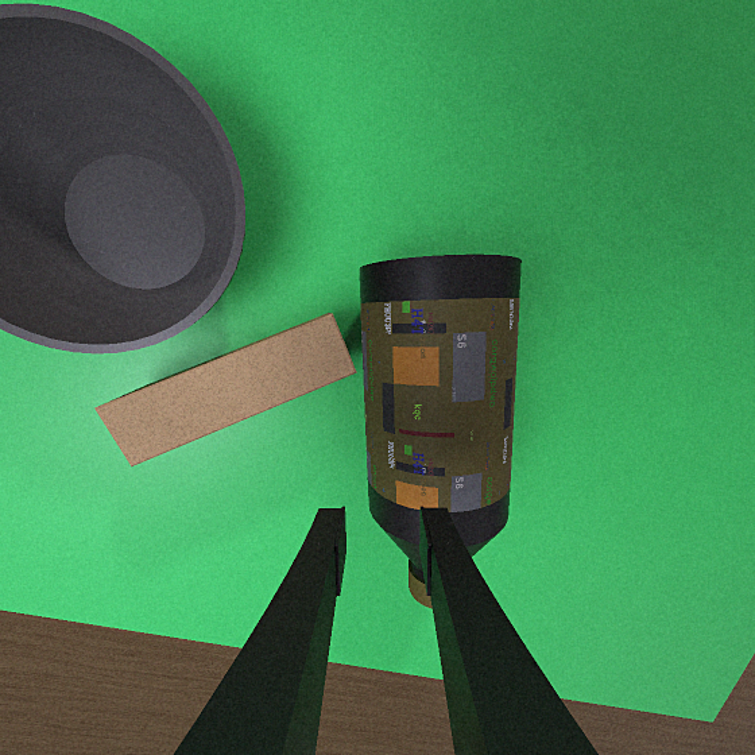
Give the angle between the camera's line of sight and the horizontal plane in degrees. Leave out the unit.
75
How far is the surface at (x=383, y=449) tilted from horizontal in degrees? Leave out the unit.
60
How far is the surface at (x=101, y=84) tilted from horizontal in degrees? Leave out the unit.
60
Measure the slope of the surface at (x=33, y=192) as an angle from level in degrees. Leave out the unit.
52
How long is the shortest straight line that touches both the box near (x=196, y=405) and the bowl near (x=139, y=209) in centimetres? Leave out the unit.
1.4
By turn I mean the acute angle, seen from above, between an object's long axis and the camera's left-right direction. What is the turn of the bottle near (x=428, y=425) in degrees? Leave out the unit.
88
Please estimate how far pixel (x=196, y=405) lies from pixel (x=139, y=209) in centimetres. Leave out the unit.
9.6
